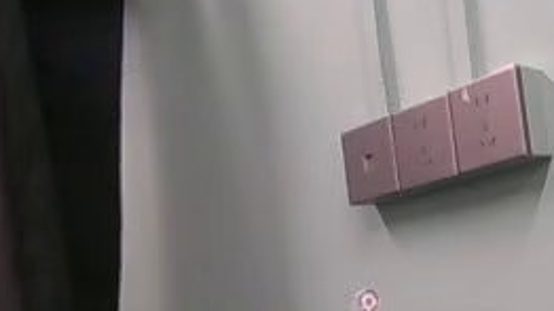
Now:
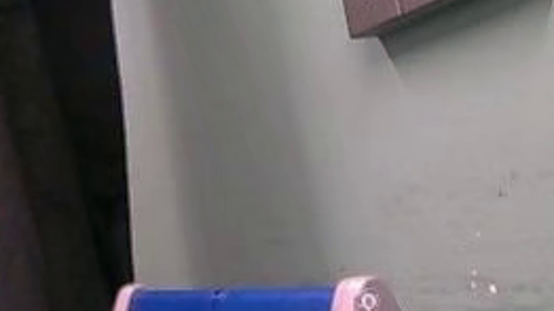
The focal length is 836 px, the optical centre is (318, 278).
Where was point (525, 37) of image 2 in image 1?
[514, 223]
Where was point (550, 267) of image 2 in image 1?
out of view
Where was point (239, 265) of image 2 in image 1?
out of view
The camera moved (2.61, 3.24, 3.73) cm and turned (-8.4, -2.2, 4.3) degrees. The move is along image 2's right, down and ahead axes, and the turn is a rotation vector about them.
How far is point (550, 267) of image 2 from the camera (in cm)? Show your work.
In image 1: out of view, so can't triangulate
Depth by eye ~ 79.9 cm
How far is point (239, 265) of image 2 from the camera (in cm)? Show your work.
In image 1: out of view, so can't triangulate
Depth by eye ~ 127.1 cm
